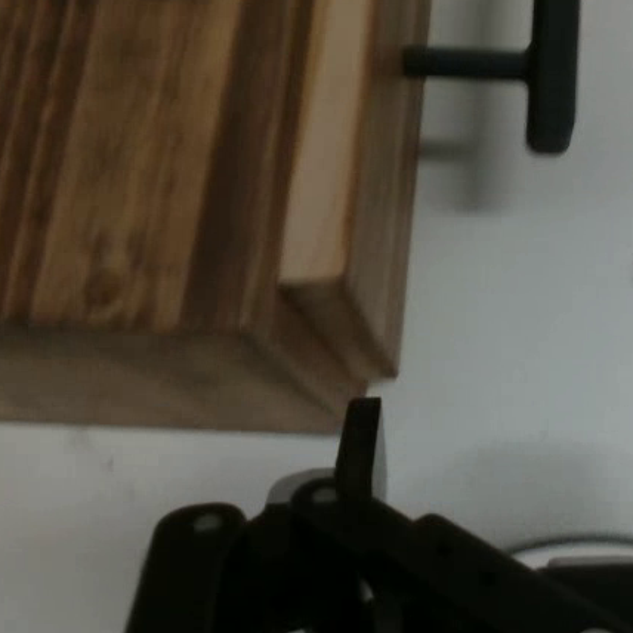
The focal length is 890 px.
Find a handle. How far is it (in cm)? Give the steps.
Location: (546, 67)
Endpoints: (406, 49), (577, 56)
Size in the image = √((577 − 406)² + (56 − 49)²) = 171 px
Actual size ≈ 5.3 cm
Depth = focal length × actual size ÷ size in the image = 890 × 5.3 ÷ 171 = 27.6 cm
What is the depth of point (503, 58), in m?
0.280
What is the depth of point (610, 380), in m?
0.301
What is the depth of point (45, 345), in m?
0.206
